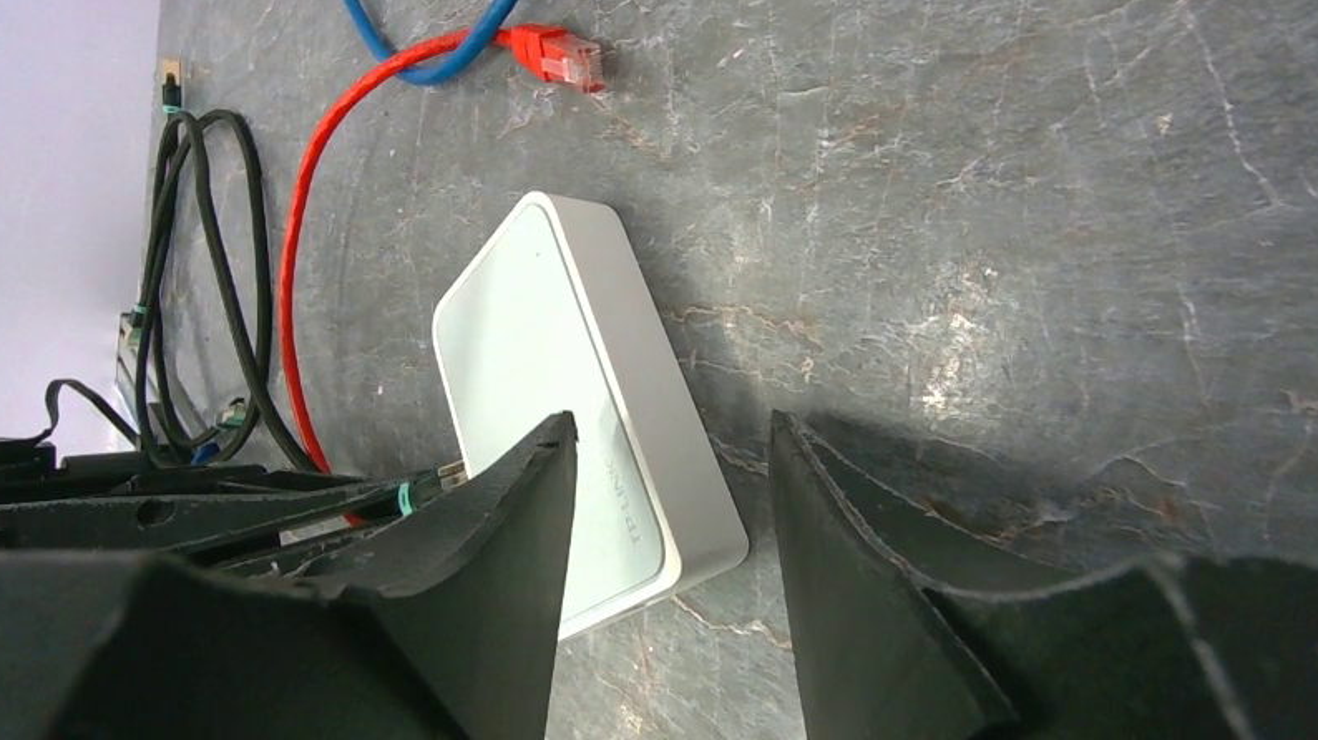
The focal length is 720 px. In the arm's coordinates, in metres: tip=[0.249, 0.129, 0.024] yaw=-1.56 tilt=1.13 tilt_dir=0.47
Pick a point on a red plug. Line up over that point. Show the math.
Red plug: pixel (551, 52)
Going straight down, the gripper lands at: (733, 423)
Gap right in the image: about -0.052 m
Gap up in the image: about 0.100 m
Image right, in the arm's axes = (cos(yaw), sin(yaw)) = (cos(-1.56), sin(-1.56)) = (0.011, -1.000)
Image up, in the arm's axes = (-sin(yaw), cos(yaw)) = (1.000, 0.011)
Move = gap right * image right + gap up * image up = -0.052 * (0.011, -1.000) + 0.100 * (1.000, 0.011) = (0.099, 0.053) m
Goal = tip + move = (0.249, 0.129) + (0.099, 0.053) = (0.348, 0.182) m
Length of the move = sqrt(0.099^2 + 0.053^2) = 0.112 m
Lined up to begin with (within 0.02 m)? 0.112 >= 0.02, so no
